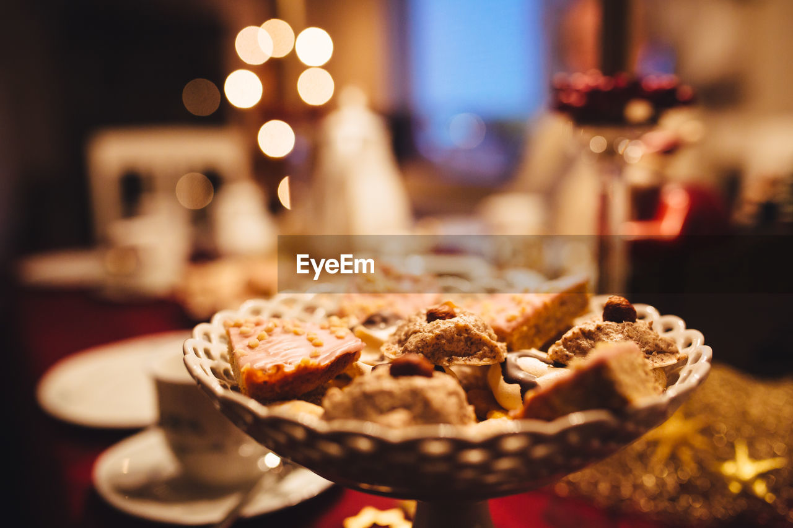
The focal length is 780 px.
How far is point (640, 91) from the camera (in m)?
0.54
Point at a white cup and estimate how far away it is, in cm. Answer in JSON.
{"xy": [202, 429], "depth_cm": 46.0}
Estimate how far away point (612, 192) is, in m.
0.57
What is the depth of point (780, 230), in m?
0.66
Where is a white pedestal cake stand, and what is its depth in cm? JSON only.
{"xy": [438, 449], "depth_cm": 28.3}
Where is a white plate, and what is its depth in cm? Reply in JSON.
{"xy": [173, 494], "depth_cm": 46.9}
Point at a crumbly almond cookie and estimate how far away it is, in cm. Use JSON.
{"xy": [399, 400], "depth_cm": 31.3}
